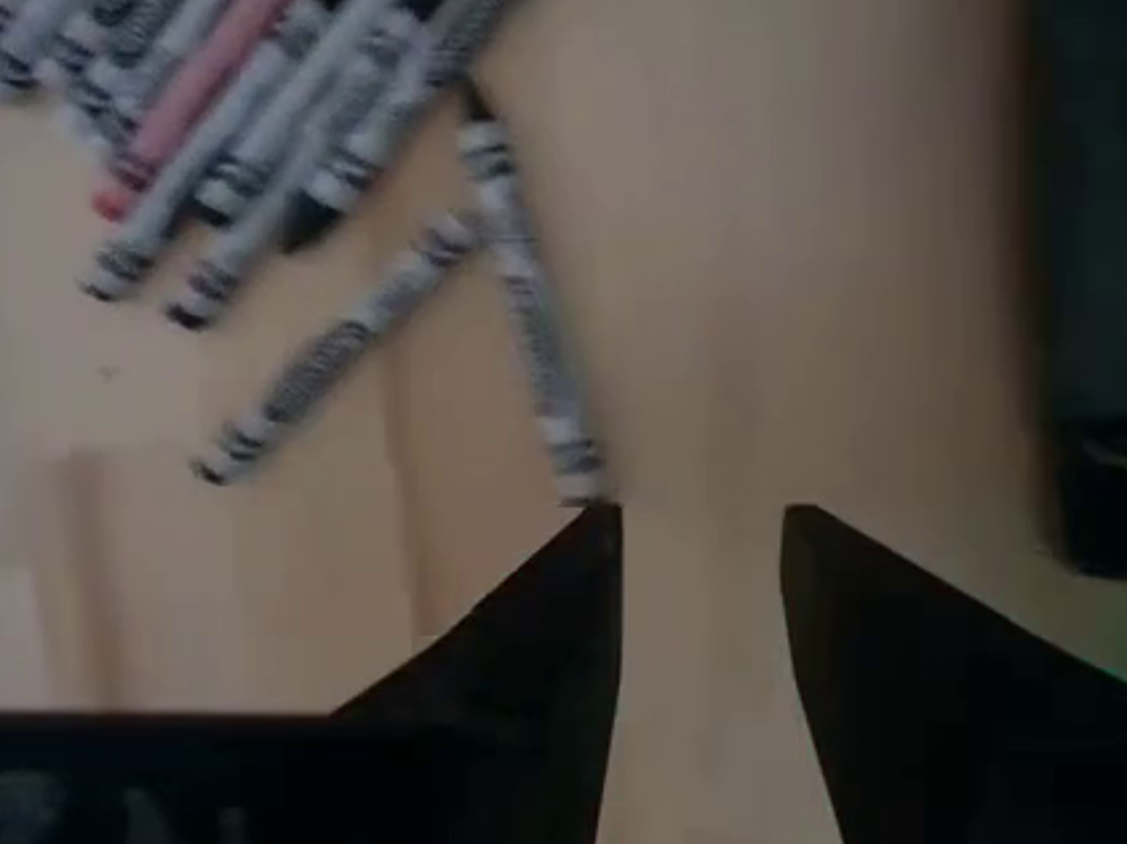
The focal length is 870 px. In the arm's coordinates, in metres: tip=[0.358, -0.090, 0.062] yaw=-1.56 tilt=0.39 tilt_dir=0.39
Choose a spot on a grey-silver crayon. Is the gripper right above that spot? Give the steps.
Grey-silver crayon: pixel (468, 20)
Where the gripper would land: (731, 497)
Offset right in the image ≈ -0.051 m
Offset up in the image ≈ 0.095 m
Image right, in the arm's axes = (cos(yaw), sin(yaw)) = (cos(-1.56), sin(-1.56)) = (0.011, -1.000)
Image up, in the arm's axes = (-sin(yaw), cos(yaw)) = (1.000, 0.011)
Move = offset right × image right + offset up × image up = -0.051 × (0.011, -1.000) + 0.095 × (1.000, 0.011) = (0.094, 0.052) m
Target = tip + move = (0.358, -0.090) + (0.094, 0.052) = (0.452, -0.038) m
Distance to move = √(0.094² + 0.052²) = 0.107 m
Lined up (within 0.02 m)? 0.107 ≥ 0.02, so no
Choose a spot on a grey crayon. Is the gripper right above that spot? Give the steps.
Grey crayon: pixel (420, 268)
Where the gripper would land: (731, 497)
Offset right in the image ≈ -0.063 m
Offset up in the image ≈ 0.047 m
Image right, in the arm's axes = (cos(yaw), sin(yaw)) = (cos(-1.56), sin(-1.56)) = (0.011, -1.000)
Image up, in the arm's axes = (-sin(yaw), cos(yaw)) = (1.000, 0.011)
Move = offset right × image right + offset up × image up = -0.063 × (0.011, -1.000) + 0.047 × (1.000, 0.011) = (0.046, 0.064) m
Target = tip + move = (0.358, -0.090) + (0.046, 0.064) = (0.404, -0.026) m
Distance to move = √(0.046² + 0.064²) = 0.079 m
Lined up (within 0.02 m)? 0.079 ≥ 0.02, so no
